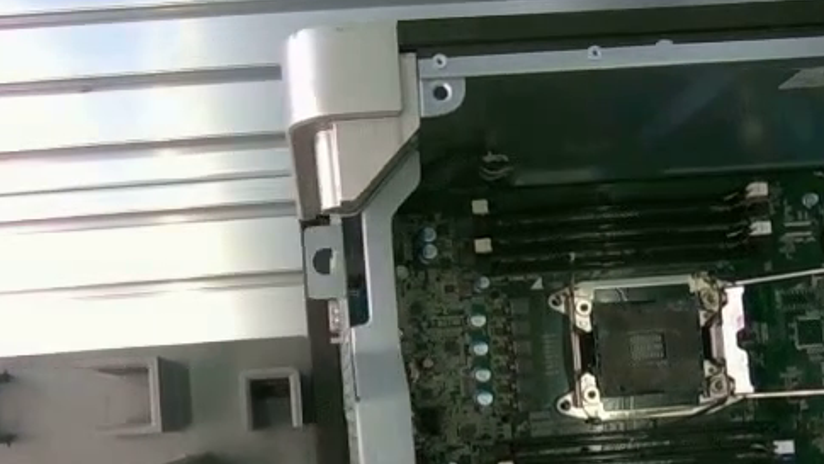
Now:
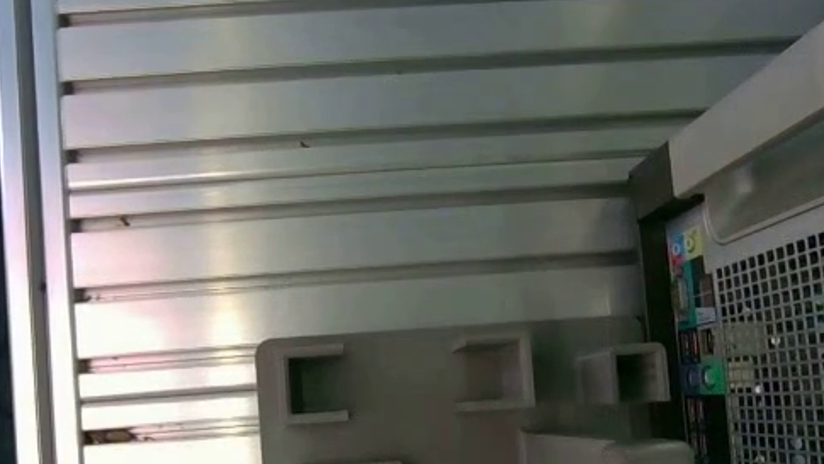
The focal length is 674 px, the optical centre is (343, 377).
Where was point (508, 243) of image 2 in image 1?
[187, 265]
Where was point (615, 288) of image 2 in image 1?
[295, 310]
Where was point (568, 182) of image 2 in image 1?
[250, 203]
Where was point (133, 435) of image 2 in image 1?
out of view
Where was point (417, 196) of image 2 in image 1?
[96, 217]
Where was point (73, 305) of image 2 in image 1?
out of view
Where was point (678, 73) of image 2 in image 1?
hidden
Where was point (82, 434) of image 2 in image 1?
out of view
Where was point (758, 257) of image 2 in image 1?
hidden
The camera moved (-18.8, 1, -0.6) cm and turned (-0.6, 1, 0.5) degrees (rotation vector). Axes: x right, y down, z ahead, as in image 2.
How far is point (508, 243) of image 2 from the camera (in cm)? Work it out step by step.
In image 1: (187, 265)
Lens distortion: small
Without the rotation = (187, 265) rotated by (0.6, -1, -0.5) degrees = (173, 259)
Parallax in x = 173 - 508 = -335 px
Pixels from centre = 173 - 343 = -170 px
Depth = (focal length * move right - pixels from centre * move ahead) / parallax = (674 * (-18.8) - (-170) * (-0.6)) / (-335) = (-12671.2 - 102) / (-335) = -12773.2 / (-335) = 38.1 cm
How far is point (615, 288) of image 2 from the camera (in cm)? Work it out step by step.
In image 1: (295, 310)
Lens distortion: small
Without the rotation = (295, 310) rotated by (0.6, -1, -0.5) degrees = (282, 303)
Parallax in x = 282 - 615 = -333 px
Pixels from centre = 282 - 343 = -61 px
Depth = (focal length * move right - pixels from centre * move ahead) / parallax = (674 * (-18.8) - (-61) * (-0.6)) / (-333) = (-12671.2 - 36.6) / (-333) = -12707.8 / (-333) = 38.2 cm
